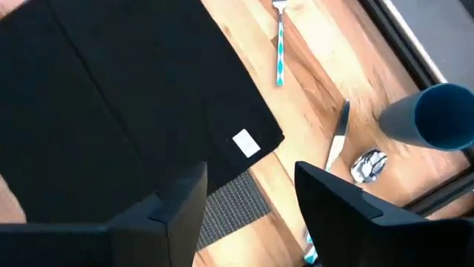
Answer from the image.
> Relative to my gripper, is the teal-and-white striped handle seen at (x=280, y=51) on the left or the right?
right
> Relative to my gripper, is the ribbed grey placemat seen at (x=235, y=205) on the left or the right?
left
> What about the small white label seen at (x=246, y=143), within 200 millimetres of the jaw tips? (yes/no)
no
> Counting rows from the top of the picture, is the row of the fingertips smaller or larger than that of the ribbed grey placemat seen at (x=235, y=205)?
smaller
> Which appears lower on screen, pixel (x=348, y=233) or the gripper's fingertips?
pixel (x=348, y=233)
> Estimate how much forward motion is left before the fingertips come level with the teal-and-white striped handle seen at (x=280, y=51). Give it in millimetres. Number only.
312
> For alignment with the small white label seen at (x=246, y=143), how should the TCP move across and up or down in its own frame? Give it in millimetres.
5 right, 96 down
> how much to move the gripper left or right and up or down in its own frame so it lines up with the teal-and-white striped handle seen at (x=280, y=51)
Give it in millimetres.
60 right, 43 up
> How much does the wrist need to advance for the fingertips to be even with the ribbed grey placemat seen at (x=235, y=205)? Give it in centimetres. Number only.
23.0
